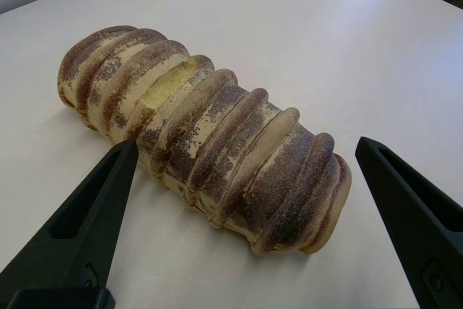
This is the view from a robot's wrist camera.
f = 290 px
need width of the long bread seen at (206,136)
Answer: About 59 millimetres, judging by the image.
